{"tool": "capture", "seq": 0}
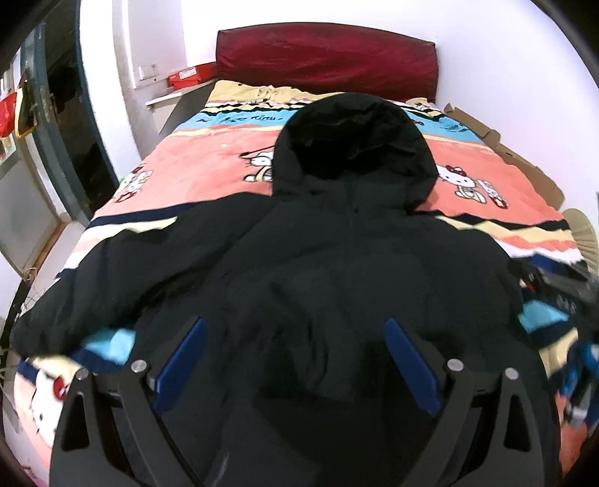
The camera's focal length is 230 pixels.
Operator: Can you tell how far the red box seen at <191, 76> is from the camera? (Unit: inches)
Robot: 38.5 inches
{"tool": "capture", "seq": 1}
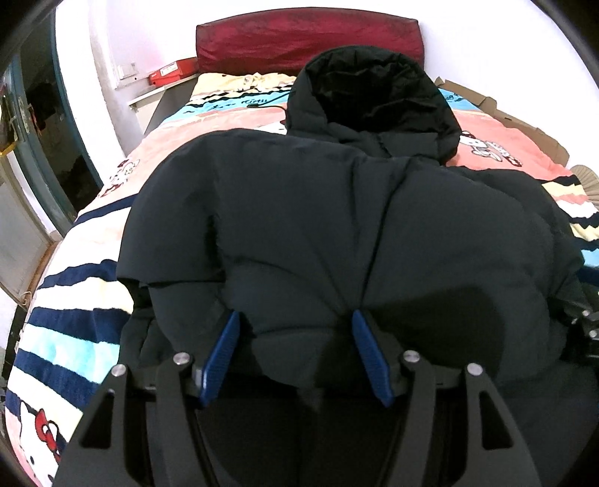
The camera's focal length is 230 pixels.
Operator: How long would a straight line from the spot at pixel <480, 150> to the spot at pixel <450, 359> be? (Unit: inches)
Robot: 23.8 inches
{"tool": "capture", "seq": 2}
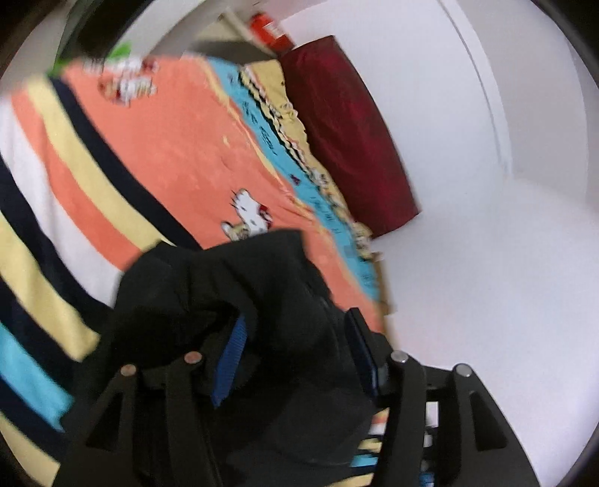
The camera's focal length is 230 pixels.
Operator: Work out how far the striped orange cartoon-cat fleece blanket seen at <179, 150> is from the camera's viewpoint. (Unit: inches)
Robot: 14.5 inches
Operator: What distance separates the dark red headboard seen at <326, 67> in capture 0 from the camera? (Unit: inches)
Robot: 41.8 inches
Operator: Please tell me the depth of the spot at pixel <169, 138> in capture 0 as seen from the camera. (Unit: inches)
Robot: 30.6 inches
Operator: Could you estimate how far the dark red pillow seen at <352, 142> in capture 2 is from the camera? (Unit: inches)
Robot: 50.7 inches
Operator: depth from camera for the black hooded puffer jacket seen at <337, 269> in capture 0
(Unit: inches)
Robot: 10.7 inches
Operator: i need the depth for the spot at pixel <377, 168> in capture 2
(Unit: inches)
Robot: 54.6 inches
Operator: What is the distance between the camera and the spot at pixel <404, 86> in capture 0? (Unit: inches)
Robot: 43.1 inches
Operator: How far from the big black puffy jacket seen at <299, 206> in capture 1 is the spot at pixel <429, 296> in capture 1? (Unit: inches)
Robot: 3.3 inches
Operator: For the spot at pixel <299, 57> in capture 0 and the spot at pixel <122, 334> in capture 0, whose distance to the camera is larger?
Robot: the spot at pixel <299, 57> in capture 0
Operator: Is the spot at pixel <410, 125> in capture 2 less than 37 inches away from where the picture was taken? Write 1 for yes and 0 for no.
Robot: 0
